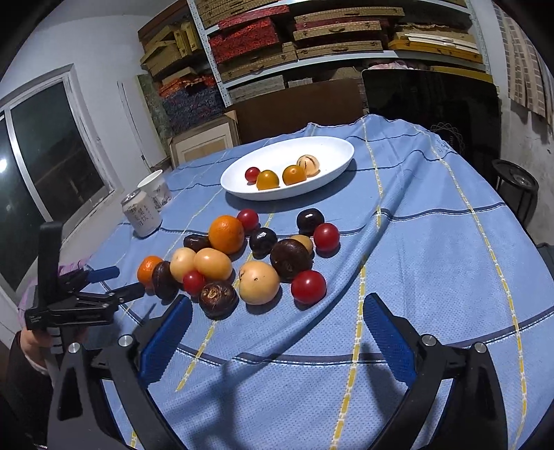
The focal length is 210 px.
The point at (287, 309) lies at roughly 0.19 m from the camera.
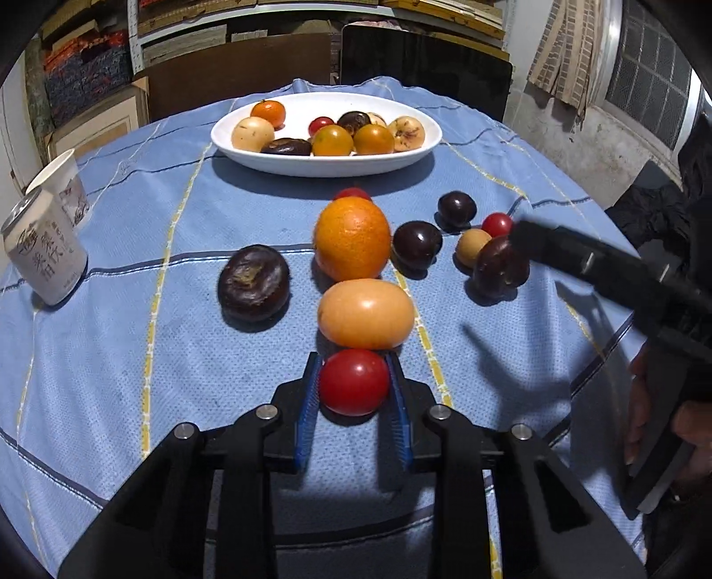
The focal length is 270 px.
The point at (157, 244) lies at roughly 0.17 m from the camera.
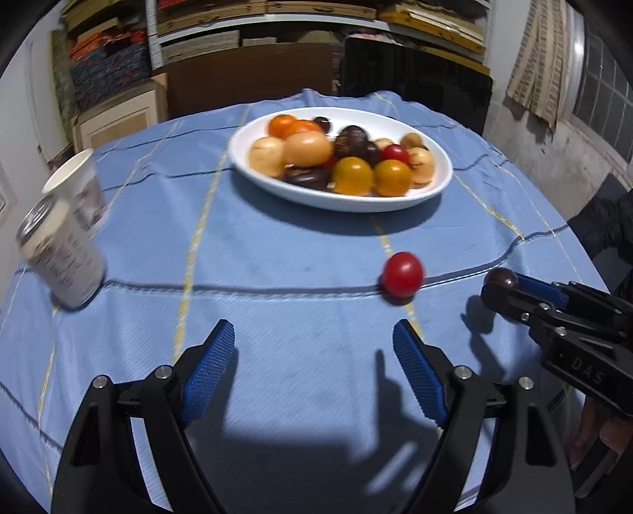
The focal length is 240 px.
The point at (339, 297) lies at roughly 0.16 m from the camera.
